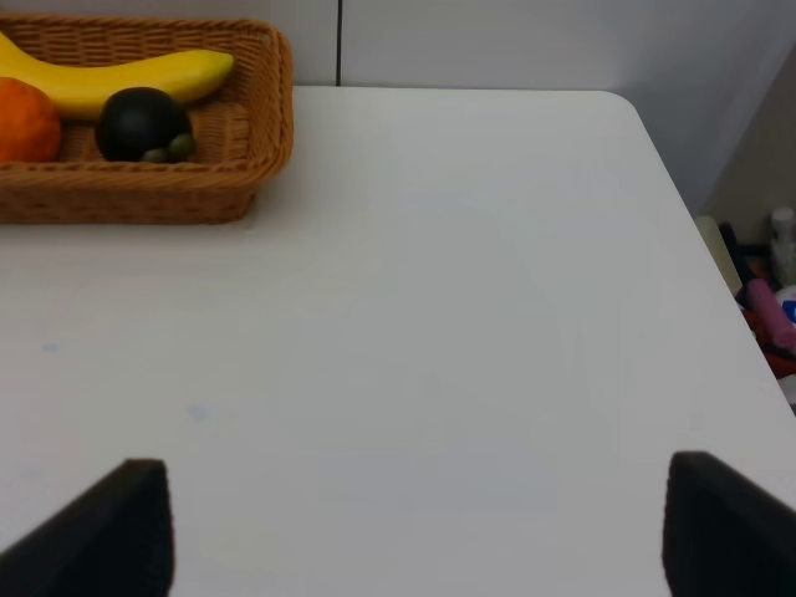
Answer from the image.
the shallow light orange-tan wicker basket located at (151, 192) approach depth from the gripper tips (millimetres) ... 371
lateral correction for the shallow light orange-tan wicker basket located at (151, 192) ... left
